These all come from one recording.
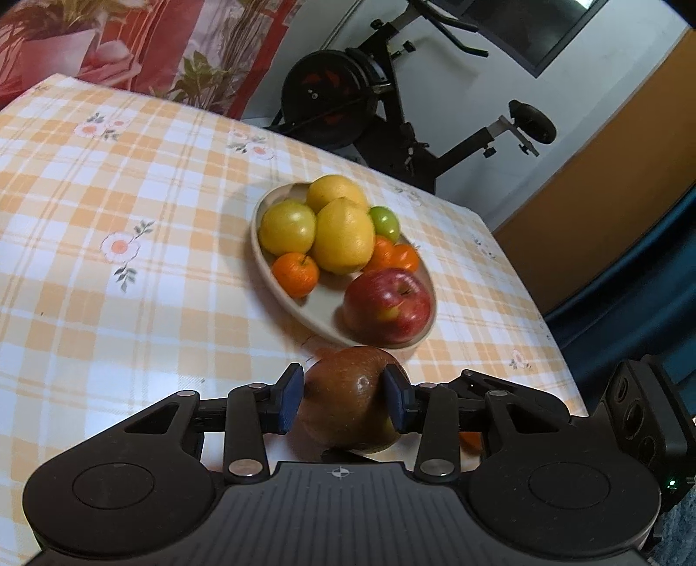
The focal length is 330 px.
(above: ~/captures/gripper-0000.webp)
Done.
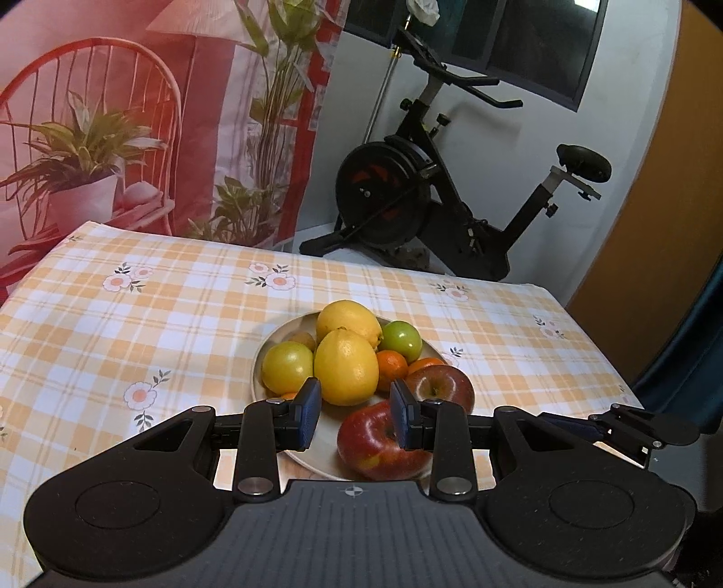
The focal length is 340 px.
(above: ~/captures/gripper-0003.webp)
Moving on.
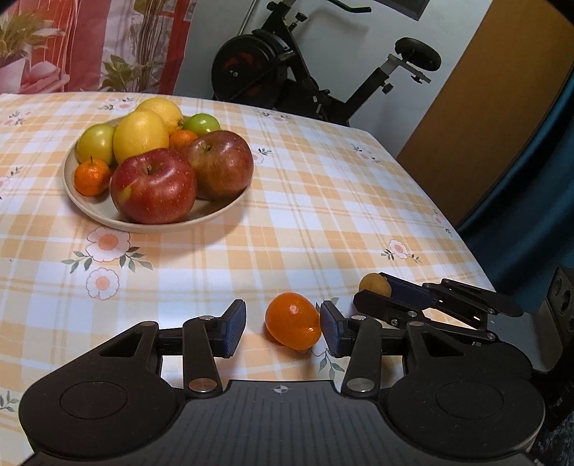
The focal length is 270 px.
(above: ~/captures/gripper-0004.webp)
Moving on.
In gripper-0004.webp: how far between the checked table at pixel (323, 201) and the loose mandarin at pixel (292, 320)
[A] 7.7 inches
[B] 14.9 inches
A
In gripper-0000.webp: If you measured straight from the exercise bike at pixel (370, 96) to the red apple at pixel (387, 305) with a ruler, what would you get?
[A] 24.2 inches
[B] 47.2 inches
B
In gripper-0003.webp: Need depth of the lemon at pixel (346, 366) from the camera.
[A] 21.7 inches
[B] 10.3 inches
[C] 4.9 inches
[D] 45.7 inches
B
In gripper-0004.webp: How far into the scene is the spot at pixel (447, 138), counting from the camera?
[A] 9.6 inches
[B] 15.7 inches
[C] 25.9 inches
C
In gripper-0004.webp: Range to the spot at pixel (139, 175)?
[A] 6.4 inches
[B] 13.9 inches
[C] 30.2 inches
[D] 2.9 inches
A
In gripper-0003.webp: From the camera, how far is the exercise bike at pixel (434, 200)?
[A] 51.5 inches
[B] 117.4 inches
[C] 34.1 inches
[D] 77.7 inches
A
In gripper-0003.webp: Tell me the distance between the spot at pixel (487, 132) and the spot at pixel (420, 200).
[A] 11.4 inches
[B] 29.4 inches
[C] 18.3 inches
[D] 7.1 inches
C
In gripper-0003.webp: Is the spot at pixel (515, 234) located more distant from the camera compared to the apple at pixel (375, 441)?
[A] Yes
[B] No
A
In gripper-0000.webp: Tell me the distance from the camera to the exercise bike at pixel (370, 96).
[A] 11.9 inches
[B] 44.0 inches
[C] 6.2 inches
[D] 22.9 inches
B
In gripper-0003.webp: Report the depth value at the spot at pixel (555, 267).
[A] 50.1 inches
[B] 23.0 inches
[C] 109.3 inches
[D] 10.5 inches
A
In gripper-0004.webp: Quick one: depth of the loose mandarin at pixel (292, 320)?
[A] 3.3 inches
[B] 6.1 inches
B
